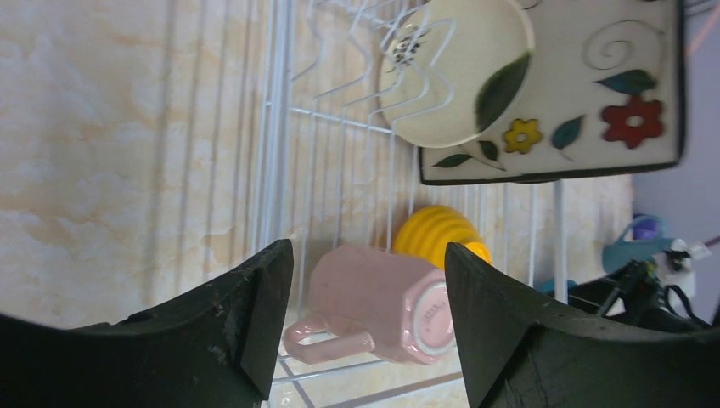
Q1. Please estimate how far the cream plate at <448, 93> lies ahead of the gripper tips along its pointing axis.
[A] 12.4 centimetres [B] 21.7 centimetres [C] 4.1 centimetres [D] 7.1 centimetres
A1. B

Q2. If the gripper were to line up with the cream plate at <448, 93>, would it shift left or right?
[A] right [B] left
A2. A

